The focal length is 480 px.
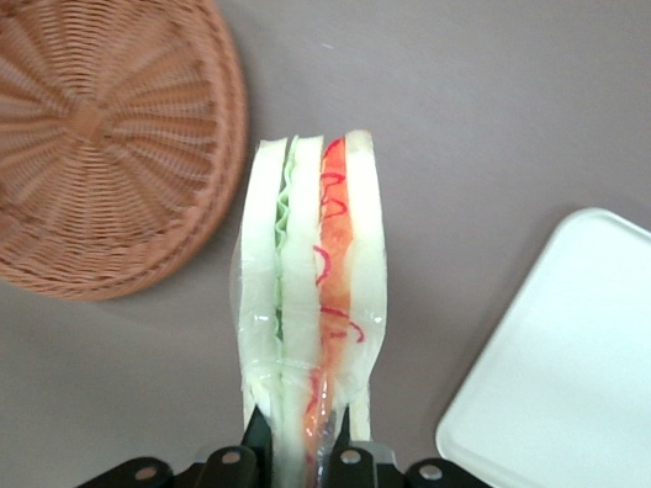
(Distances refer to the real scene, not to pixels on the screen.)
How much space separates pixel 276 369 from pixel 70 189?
0.371 meters

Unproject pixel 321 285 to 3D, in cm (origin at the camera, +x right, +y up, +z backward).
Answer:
(-0.1, -1.3, -14.6)

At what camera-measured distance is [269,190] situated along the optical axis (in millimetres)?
171

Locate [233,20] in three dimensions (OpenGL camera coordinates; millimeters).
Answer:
(-76, 186, -408)

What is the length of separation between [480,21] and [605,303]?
26.0 centimetres

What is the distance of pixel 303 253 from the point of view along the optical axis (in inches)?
5.97

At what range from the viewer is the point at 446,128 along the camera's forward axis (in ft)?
1.319

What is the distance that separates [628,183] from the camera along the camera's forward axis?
390 millimetres

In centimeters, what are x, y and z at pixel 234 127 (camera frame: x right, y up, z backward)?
(-6.7, 8.7, -36.4)

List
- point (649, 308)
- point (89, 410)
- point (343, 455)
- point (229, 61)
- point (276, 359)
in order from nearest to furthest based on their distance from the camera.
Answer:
point (343, 455) < point (276, 359) < point (229, 61) < point (649, 308) < point (89, 410)

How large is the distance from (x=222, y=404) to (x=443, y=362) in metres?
0.215

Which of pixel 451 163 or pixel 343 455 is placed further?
pixel 451 163

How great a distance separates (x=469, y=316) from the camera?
0.421m

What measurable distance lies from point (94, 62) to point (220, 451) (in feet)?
1.305

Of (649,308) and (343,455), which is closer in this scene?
(343,455)

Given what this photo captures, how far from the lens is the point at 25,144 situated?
0.432 meters

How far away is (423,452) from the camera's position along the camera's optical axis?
17.44 inches

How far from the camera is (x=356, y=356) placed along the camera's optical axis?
0.142 meters

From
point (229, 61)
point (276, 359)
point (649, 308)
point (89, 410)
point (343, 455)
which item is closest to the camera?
point (343, 455)

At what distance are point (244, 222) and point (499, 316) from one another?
321 mm

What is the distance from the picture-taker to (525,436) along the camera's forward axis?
1.399 ft

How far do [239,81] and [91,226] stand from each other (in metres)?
0.193

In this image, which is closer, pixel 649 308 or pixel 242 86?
pixel 242 86
